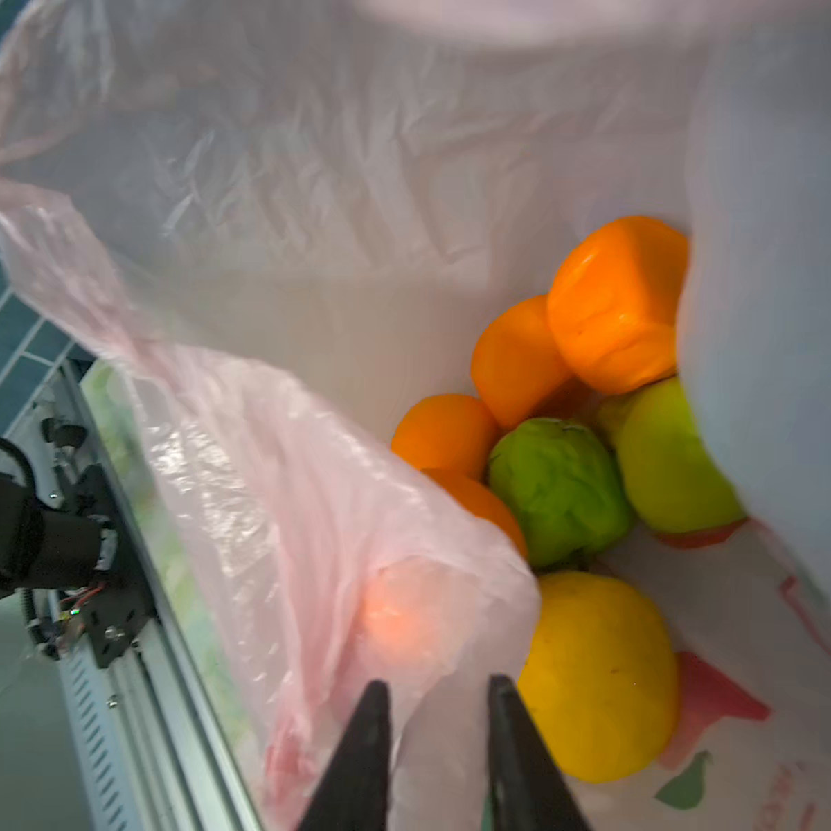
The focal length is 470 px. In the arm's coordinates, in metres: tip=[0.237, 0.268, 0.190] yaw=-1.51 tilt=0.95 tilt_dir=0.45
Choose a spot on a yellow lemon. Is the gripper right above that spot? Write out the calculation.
Yellow lemon: at (597, 685)
Going straight down, the gripper lands at: (550, 674)
Offset right in the image ≈ 0.016 m
Offset up in the image ≈ -0.003 m
Image right, in the arm's axes = (cos(yaw), sin(yaw)) = (cos(-1.51), sin(-1.51)) = (0.061, -0.998)
Image up, in the arm's axes = (-sin(yaw), cos(yaw)) = (0.998, 0.061)
Move = offset right · image right + offset up · image up = 0.016 · (0.061, -0.998) + (-0.003) · (0.998, 0.061) = (-0.002, -0.016) m
Target = tip + move = (0.237, 0.268) + (-0.002, -0.016) = (0.235, 0.252) m
Length of the move = √((-0.002)² + (-0.016)²) = 0.016 m
Lined up (within 0.02 m)? 0.016 < 0.02, so yes
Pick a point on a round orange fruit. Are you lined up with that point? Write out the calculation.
Round orange fruit: at (615, 289)
Going straight down, the gripper lands at: (550, 674)
Offset right in the image ≈ 0.045 m
Offset up in the image ≈ 0.137 m
Image right, in the arm's axes = (cos(yaw), sin(yaw)) = (cos(-1.51), sin(-1.51)) = (0.061, -0.998)
Image up, in the arm's axes = (-sin(yaw), cos(yaw)) = (0.998, 0.061)
Move = offset right · image right + offset up · image up = 0.045 · (0.061, -0.998) + 0.137 · (0.998, 0.061) = (0.139, -0.037) m
Target = tip + move = (0.237, 0.268) + (0.139, -0.037) = (0.376, 0.231) m
Length of the move = √(0.139² + (-0.037)²) = 0.144 m
Lined up (within 0.02 m)? 0.144 ≥ 0.02, so no
